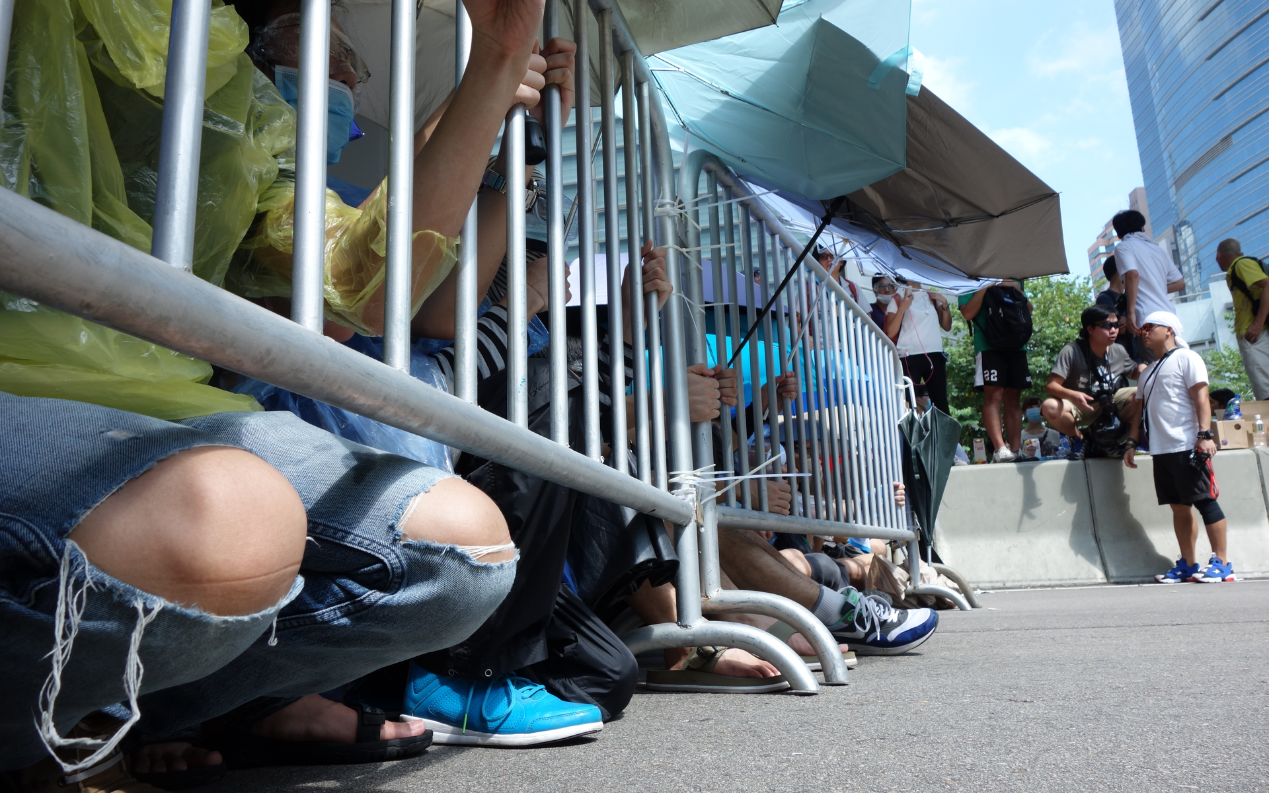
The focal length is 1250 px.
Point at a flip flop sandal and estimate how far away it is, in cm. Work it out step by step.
Position in the image: (326, 750)
Endpoints: (222, 755), (430, 737)
Apparent size = √((430 - 222)² + (755 - 737)²) = 209 px
Real size ≈ 23.3 cm
Distance from the camera = focal length × real size / apparent size = 1250 × 23.3 / 209 = 139.4 cm
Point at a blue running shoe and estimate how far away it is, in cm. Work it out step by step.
Position in the image: (492, 712)
Endpoints: (406, 699), (602, 725)
Apparent size = √((602 - 406)² + (725 - 699)²) = 198 px
Real size ≈ 24.2 cm
Distance from the camera = focal length × real size / apparent size = 1250 × 24.2 / 198 = 152.8 cm
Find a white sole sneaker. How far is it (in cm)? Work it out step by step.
Position in the image: (495, 739)
Endpoints: (401, 718), (602, 729)
Apparent size = √((602 - 401)² + (729 - 718)²) = 201 px
Real size ≈ 24.5 cm
Distance from the camera = focal length × real size / apparent size = 1250 × 24.5 / 201 = 152.4 cm
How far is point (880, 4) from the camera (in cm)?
217.8
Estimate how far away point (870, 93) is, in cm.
226.7
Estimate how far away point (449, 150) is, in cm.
126.0
